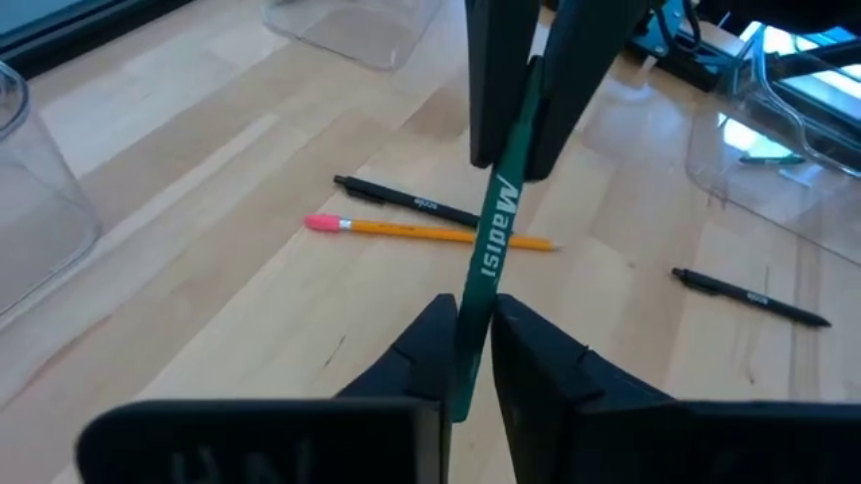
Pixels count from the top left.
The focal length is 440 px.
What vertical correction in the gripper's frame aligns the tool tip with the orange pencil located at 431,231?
The gripper's vertical error to the orange pencil located at 431,231, expressed in its own frame, is 4.8 cm down.

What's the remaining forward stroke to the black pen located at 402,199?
Counting only the direction the gripper points, the black pen located at 402,199 is ahead of the jaw tips by 23.5 cm.

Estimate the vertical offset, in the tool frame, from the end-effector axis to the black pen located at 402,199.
For the arm to point straight at the black pen located at 402,199, its up/down shift in gripper coordinates is 2.7 cm down.

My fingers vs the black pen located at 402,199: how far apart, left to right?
The lateral offset of the black pen located at 402,199 from the gripper fingertips is 3.5 cm to the left.

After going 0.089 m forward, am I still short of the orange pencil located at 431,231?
Yes.

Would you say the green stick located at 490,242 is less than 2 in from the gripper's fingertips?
Yes.

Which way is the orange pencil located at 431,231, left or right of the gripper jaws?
The orange pencil located at 431,231 is positioned to the gripper's left.

